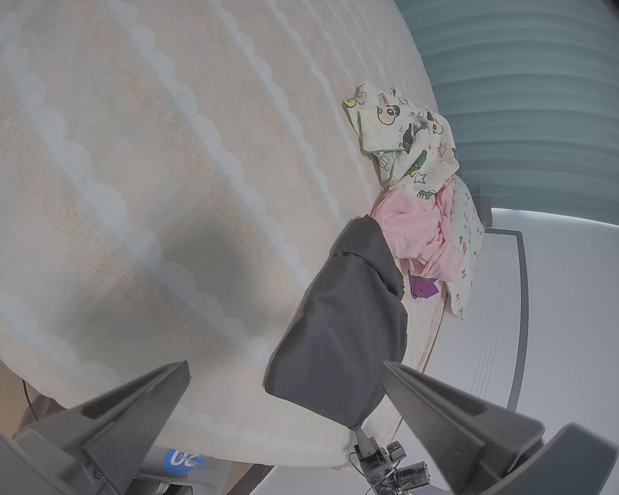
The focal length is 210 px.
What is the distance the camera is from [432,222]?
1.019 feet

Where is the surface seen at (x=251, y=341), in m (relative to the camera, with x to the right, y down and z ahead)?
(-0.044, 0.074, 0.149)

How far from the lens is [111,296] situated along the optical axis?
0.255 ft

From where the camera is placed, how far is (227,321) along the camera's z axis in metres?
0.132

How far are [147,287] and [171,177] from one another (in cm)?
6.5

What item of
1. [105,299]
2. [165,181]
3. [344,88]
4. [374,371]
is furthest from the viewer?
[374,371]

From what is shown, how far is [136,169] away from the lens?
86mm

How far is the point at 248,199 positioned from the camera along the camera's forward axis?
143 millimetres

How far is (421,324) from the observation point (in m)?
0.632

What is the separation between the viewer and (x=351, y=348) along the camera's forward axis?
214mm

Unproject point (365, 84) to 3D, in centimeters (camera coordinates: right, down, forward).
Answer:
(7.9, -21.5, 23.6)

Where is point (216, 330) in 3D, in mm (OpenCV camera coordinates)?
(-63, 56, 126)

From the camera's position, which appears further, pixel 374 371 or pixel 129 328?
pixel 374 371

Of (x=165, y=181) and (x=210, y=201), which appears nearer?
(x=165, y=181)

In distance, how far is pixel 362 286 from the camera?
0.213 m

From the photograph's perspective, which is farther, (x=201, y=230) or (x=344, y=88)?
(x=344, y=88)

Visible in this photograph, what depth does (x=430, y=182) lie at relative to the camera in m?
0.300

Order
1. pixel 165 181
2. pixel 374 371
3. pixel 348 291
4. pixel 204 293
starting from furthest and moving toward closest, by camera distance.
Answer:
pixel 374 371, pixel 348 291, pixel 204 293, pixel 165 181

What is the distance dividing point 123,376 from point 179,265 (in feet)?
0.255

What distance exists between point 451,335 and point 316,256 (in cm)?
97.9

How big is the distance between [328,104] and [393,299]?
23.9 centimetres

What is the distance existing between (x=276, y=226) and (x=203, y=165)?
2.80 inches

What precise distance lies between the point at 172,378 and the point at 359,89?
36.0 cm
